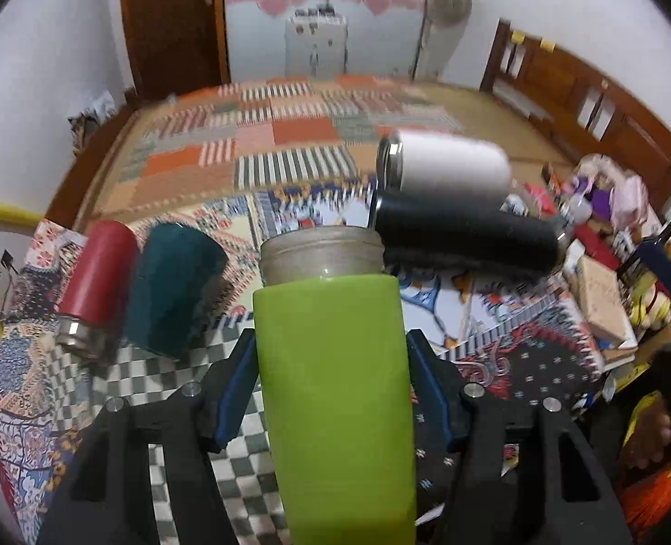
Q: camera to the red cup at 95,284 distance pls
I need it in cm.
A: 16.8 cm
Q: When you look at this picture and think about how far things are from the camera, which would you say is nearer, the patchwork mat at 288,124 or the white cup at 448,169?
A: the white cup
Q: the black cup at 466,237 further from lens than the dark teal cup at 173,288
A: yes
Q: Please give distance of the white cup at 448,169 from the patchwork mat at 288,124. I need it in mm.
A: 679 mm
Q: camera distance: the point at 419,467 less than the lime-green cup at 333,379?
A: no
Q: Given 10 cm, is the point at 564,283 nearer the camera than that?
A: no
